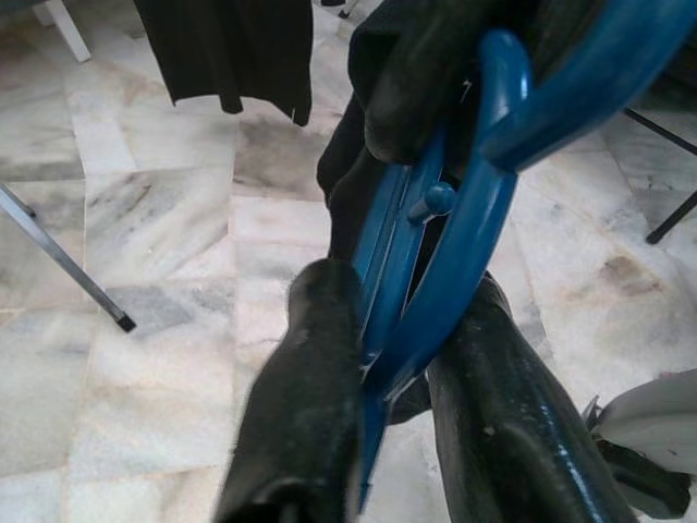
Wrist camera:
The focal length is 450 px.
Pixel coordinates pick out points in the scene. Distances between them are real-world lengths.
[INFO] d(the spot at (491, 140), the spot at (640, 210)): 115.2 cm.
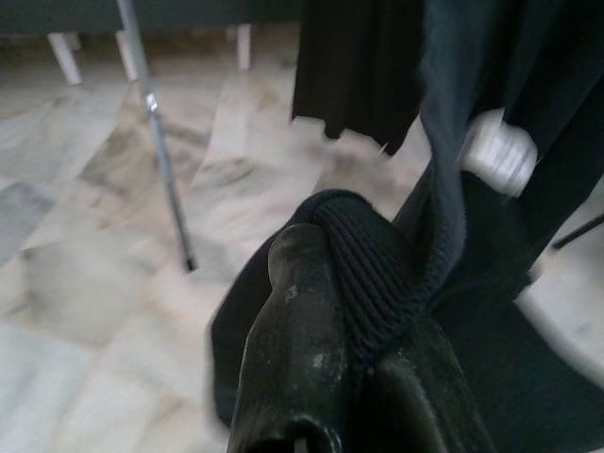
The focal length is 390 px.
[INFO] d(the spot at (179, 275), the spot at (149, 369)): 21.0 cm.
